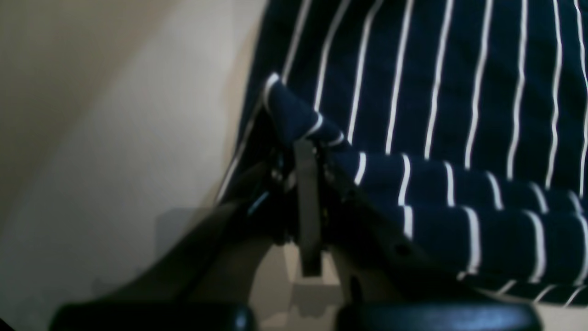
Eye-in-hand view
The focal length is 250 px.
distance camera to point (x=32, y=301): 0.19 m.
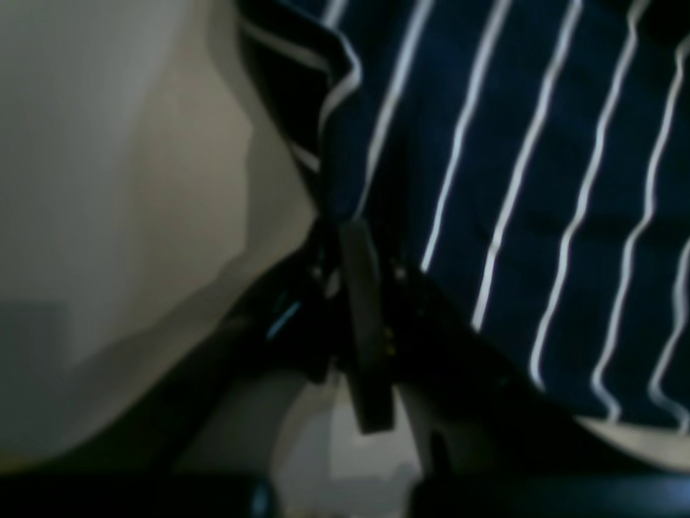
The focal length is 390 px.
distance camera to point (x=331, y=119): 0.11 m.
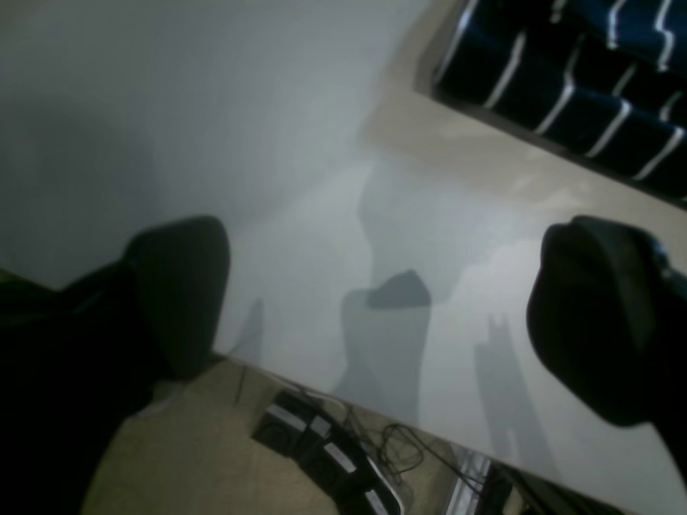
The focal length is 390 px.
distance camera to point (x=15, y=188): 0.17 m.
